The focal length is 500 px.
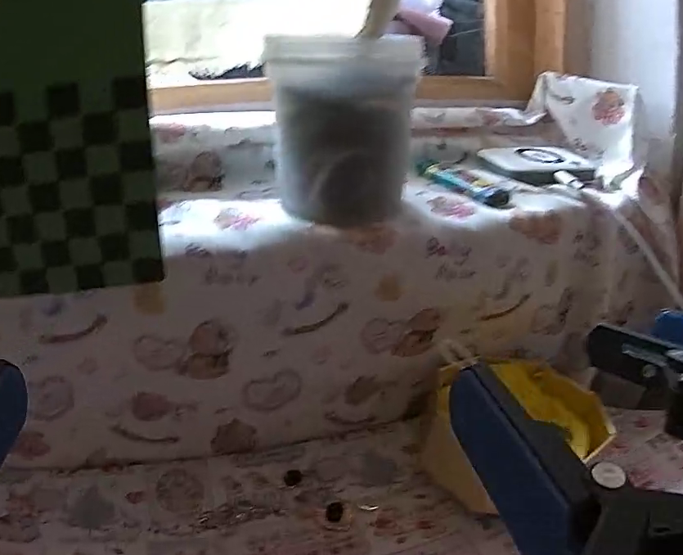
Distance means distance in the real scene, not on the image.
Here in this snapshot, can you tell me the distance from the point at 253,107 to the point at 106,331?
21.0 centimetres

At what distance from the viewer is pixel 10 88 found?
0.150m

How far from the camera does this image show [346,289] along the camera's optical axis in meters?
0.281

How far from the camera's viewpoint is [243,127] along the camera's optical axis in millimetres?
330

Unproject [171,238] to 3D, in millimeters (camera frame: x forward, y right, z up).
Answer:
(251, -88, 20)

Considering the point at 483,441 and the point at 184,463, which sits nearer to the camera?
the point at 483,441

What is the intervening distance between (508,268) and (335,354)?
4.77 inches

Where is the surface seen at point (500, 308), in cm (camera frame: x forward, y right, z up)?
(32.5, 10.7, -2.2)

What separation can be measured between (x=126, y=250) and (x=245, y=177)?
150 mm

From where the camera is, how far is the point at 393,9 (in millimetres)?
250

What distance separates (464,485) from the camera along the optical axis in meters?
0.261

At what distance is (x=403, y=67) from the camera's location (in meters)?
0.250

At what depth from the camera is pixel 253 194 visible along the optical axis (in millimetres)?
317

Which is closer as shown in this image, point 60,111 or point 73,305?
point 60,111

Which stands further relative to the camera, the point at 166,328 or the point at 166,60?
the point at 166,60

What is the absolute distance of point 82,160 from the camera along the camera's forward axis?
0.176 metres

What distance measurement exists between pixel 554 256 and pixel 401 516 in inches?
7.68

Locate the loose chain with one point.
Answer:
(236,512)
